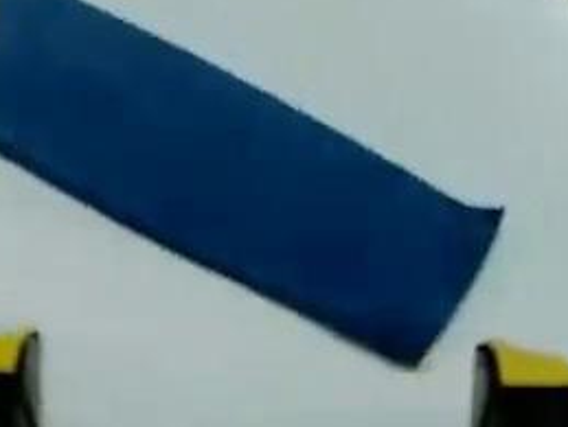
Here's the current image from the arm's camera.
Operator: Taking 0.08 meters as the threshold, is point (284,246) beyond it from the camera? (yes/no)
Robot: yes
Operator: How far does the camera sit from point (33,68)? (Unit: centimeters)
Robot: 25.6
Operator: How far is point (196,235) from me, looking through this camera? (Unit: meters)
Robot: 0.192
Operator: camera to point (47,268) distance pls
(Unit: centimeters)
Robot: 17.8
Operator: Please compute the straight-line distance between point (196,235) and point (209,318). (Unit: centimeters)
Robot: 3.8
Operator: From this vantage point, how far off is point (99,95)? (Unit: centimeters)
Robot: 24.4
